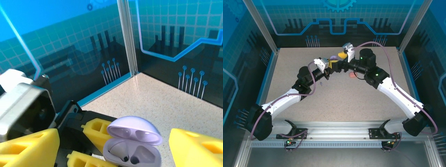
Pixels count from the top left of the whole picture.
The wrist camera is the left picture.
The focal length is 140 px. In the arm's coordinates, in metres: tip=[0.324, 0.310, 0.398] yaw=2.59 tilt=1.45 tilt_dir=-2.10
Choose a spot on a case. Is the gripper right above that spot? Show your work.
Case: pixel (134, 155)
Where the gripper would land: (122, 159)
Gap right in the picture: about 0.011 m
Gap up in the picture: about 0.003 m
Picture right, in the arm's axes = (cos(yaw), sin(yaw)) = (cos(2.59), sin(2.59)) = (-0.852, 0.524)
Picture up, in the arm's axes = (-sin(yaw), cos(yaw)) = (-0.524, -0.852)
Move = gap right * picture right + gap up * picture up = 0.011 * (-0.852, 0.524) + 0.003 * (-0.524, -0.852) = (-0.011, 0.003) m
Target = tip + move = (0.324, 0.310) + (-0.011, 0.003) = (0.313, 0.313) m
Length of the move = sqrt((-0.011)^2 + 0.003^2) = 0.011 m
Lined up (within 0.02 m)? 0.011 < 0.02, so yes
